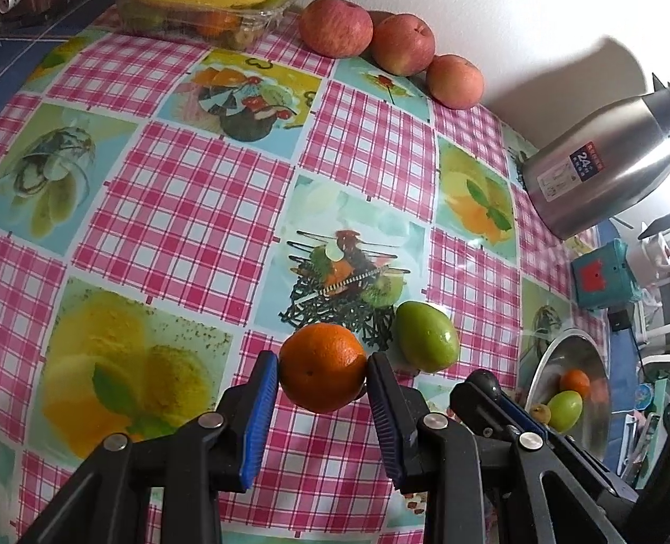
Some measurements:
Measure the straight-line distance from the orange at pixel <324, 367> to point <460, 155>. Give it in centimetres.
about 29.6 centimetres

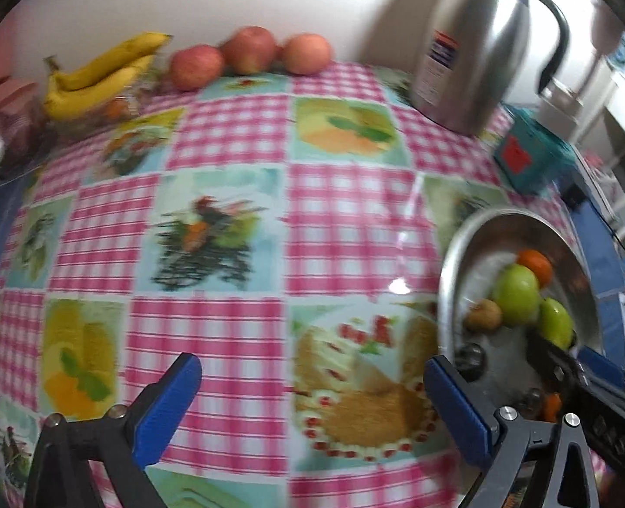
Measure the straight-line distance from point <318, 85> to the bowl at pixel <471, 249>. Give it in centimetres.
about 27.6 centimetres

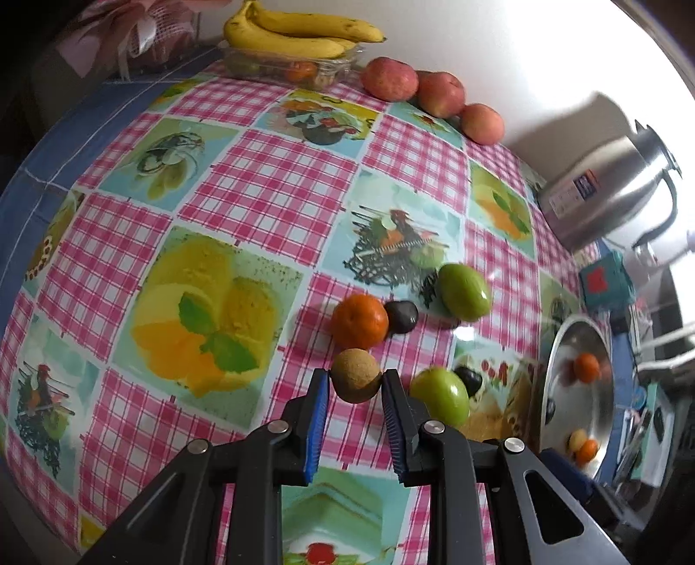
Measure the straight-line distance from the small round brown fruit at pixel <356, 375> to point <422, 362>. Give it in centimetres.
about 9.8 centimetres

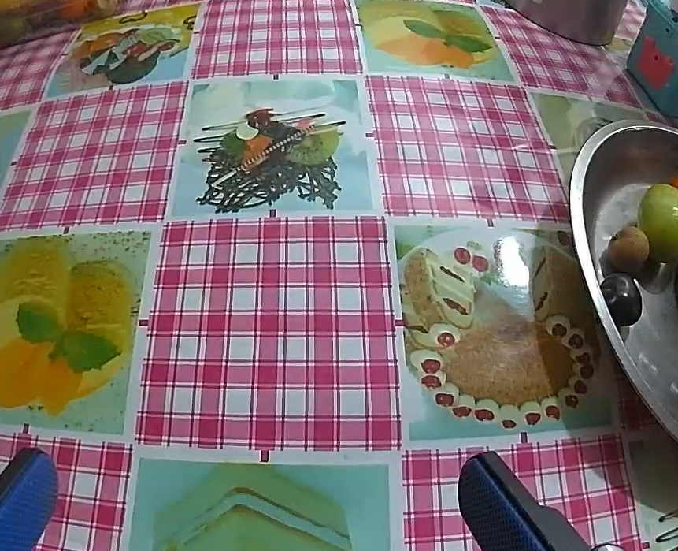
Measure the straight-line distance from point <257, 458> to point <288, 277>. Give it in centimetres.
about 9.3 centimetres

